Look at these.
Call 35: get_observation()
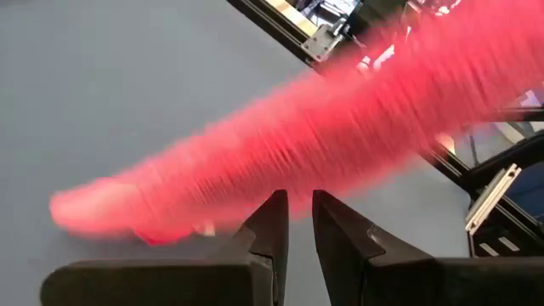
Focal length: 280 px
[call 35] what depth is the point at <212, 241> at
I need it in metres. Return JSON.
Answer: {"answer_m": 0.275}
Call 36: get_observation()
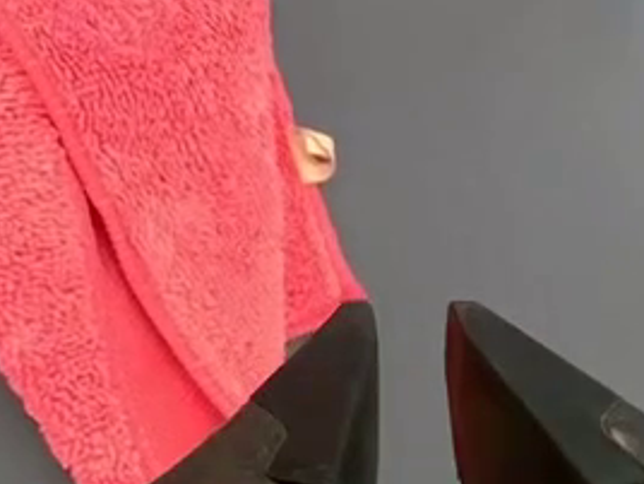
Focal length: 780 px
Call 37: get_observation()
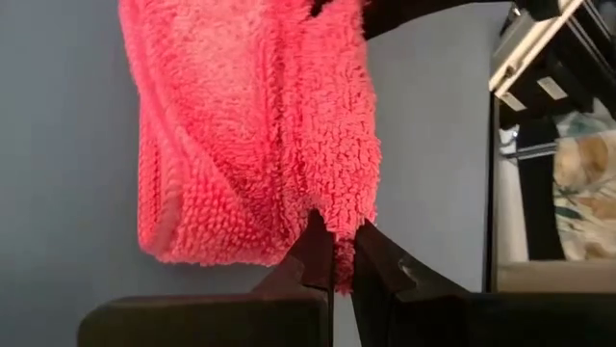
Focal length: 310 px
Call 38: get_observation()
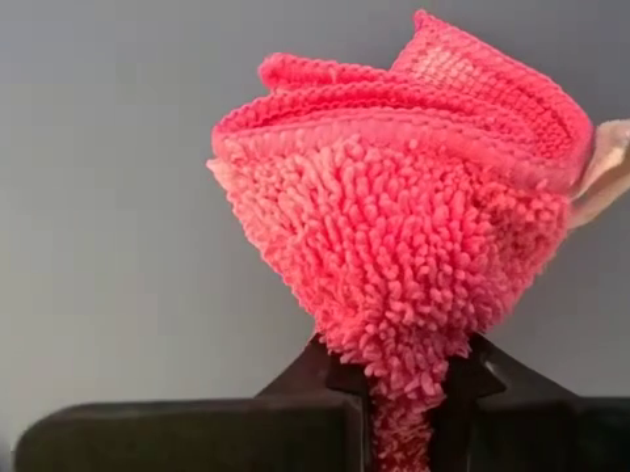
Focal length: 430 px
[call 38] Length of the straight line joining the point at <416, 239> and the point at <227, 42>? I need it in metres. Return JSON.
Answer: {"answer_m": 0.096}
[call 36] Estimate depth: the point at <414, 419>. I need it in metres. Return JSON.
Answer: {"answer_m": 0.270}
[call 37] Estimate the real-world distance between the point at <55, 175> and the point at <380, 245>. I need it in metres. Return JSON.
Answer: {"answer_m": 0.091}
